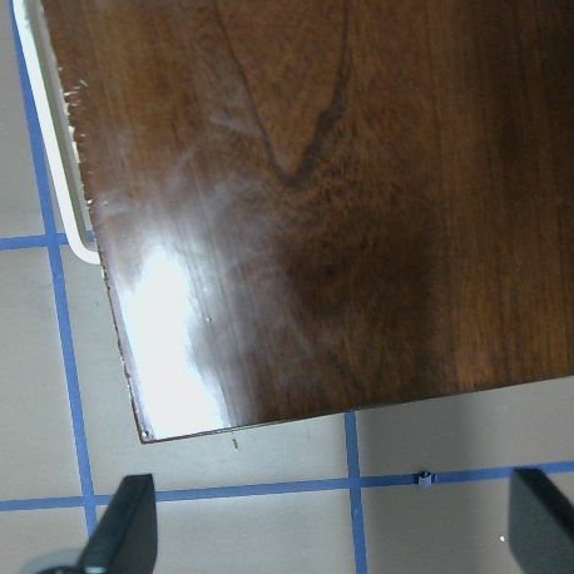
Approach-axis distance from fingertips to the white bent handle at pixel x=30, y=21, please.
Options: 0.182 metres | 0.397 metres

0.182 metres

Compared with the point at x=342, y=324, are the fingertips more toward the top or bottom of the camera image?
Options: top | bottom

bottom

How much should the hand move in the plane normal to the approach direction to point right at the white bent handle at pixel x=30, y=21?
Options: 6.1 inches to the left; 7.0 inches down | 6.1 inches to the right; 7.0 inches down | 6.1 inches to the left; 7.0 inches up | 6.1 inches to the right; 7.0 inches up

6.1 inches to the left; 7.0 inches up

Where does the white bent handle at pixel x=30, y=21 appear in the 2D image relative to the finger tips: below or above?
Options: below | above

above

